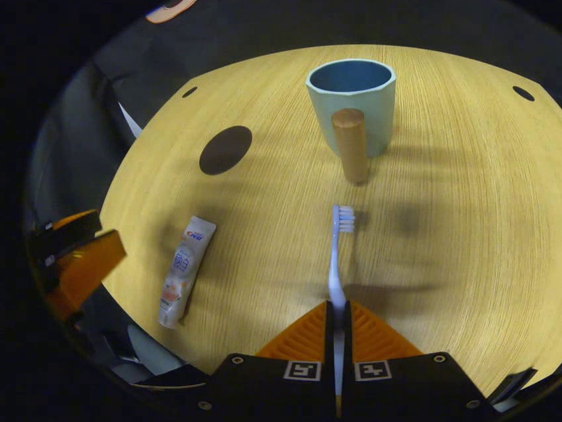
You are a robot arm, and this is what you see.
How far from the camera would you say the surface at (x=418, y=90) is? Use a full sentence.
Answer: From the lens, the surface at (x=418, y=90) is about 184 millimeters away.
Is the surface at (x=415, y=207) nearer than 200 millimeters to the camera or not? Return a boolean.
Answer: true
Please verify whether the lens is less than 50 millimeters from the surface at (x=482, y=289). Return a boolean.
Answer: false
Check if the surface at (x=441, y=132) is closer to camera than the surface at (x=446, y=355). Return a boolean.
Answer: false
